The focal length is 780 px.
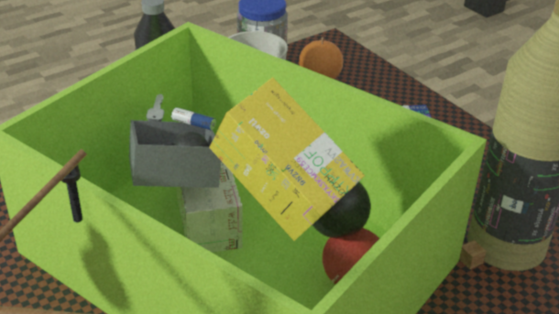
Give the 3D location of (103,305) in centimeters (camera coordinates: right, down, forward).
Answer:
(-18.4, 15.5, 80.5)

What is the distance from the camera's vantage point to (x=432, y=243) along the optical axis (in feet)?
2.513

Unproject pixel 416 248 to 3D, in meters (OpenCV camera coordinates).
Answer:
(0.128, 0.086, 0.730)

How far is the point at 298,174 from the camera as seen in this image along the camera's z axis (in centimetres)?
67.5

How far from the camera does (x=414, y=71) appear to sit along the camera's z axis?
290.3cm

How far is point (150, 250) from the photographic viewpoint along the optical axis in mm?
687

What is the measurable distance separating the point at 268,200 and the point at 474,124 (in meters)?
0.476

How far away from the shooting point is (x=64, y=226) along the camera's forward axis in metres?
0.771

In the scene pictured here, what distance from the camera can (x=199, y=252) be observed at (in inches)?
25.39

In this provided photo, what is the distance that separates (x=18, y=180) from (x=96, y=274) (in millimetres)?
125

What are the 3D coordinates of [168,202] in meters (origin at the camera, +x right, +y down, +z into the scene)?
(-0.136, 0.056, 0.947)

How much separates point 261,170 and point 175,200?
277 mm

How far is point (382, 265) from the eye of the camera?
2.190ft

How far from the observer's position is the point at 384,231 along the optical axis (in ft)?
3.006

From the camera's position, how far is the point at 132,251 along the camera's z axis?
27.91 inches

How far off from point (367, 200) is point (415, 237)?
0.276ft

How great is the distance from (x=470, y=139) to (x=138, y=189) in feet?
1.359

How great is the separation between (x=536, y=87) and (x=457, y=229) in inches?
6.88
